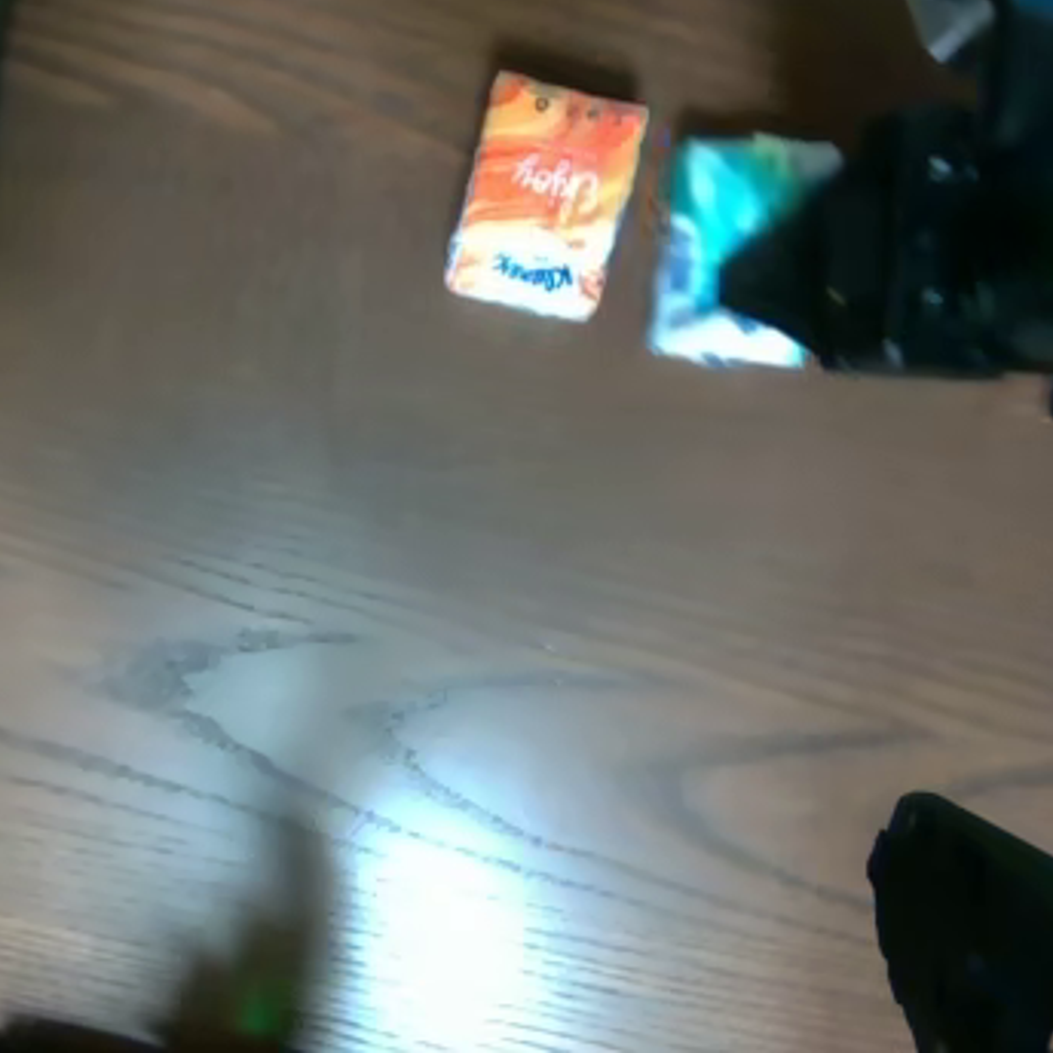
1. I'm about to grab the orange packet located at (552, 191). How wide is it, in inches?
About 2.1 inches.
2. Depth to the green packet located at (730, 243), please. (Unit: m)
Approximately 0.335 metres.
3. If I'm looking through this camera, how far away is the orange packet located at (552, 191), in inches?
Depth: 13.2 inches.
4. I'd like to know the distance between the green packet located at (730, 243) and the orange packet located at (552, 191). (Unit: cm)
They're about 6.2 centimetres apart.
